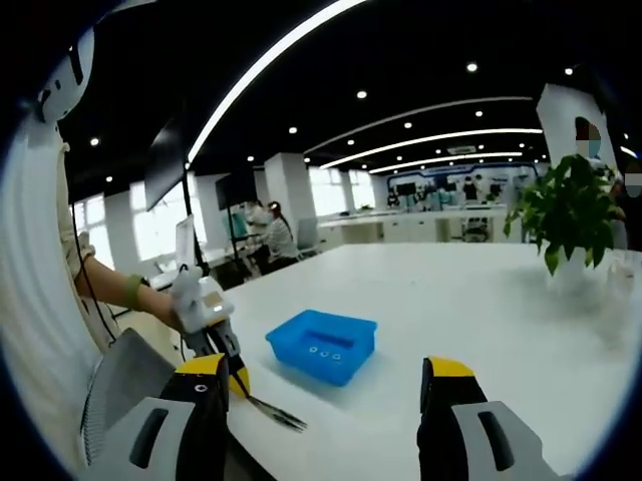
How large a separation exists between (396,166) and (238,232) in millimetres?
4648

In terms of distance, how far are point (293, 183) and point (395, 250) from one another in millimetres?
3584

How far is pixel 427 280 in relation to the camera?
0.601 metres

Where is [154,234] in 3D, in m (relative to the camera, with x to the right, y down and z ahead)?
(-3.268, -0.435, 3.138)

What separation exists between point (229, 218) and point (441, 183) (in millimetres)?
4900

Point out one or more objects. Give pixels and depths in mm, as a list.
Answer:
- tweezers [273, 409]: 241 mm

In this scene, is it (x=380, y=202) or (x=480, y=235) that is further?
(x=380, y=202)

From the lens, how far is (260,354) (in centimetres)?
38.5

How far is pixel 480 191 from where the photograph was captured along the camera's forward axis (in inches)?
145.72

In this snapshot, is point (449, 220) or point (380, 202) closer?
point (449, 220)

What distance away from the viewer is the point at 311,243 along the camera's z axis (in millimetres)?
2494

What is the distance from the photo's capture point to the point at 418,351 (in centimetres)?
31.3

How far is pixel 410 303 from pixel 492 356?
0.873ft

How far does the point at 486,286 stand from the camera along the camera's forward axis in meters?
0.460

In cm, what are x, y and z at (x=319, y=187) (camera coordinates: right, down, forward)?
(-10.9, -175.5, 515.2)

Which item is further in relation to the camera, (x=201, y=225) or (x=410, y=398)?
(x=201, y=225)

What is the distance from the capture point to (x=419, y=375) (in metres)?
0.259

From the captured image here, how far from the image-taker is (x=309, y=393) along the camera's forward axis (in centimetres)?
27.0
